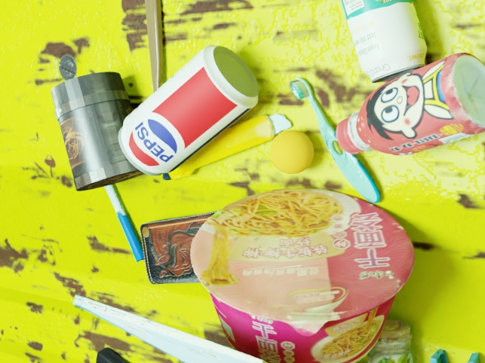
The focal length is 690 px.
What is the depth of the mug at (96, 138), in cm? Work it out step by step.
Opposite edges: (84, 75), (113, 183)
Actual span: about 12.1 cm
Apparent span = sqrt((113 - 84)^2 + (183 - 75)^2) = 112 px
Distance from the camera = focal length * actual span / apparent span = 690 * 12.1 / 112 = 74.5 cm
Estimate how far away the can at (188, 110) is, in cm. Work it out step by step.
Opposite edges: (126, 157), (246, 63)
Actual span: about 14.4 cm
Apparent span = sqrt((246 - 126)^2 + (157 - 63)^2) = 152 px
Distance from the camera = focal length * actual span / apparent span = 690 * 14.4 / 152 = 65.4 cm
